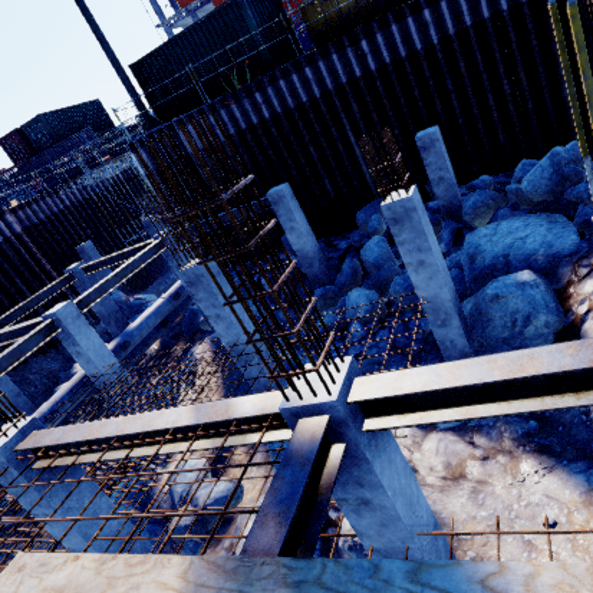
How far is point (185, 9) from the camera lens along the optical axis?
51.5 meters

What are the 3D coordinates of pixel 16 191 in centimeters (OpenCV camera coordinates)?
(-1997, -774, 3552)

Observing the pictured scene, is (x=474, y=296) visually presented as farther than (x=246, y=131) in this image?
No

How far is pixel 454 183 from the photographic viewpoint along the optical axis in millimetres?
12390

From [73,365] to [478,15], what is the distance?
796 inches

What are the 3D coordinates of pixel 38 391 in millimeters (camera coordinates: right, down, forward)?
(-10638, 3880, 20931)

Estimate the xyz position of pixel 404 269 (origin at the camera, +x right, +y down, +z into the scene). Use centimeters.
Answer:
(331, -85, 1358)

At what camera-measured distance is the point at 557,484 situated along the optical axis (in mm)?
6351

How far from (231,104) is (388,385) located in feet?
46.6

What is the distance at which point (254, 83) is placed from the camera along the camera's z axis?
15.3 m

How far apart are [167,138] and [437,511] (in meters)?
6.19

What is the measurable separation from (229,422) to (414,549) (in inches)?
91.4

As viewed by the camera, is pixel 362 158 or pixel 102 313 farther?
pixel 102 313

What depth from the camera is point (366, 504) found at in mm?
4625

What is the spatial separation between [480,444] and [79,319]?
430 inches

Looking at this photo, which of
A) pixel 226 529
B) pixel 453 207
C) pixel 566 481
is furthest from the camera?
pixel 453 207

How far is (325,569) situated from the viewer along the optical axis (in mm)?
2838

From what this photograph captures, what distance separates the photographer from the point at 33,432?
271 inches

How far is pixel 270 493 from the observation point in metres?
3.66

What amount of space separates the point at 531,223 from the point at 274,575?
9.32 metres

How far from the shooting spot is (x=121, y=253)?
18.5 meters

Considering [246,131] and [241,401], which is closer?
[241,401]

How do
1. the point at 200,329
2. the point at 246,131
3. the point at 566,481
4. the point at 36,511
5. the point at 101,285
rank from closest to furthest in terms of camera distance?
the point at 566,481 → the point at 36,511 → the point at 101,285 → the point at 246,131 → the point at 200,329
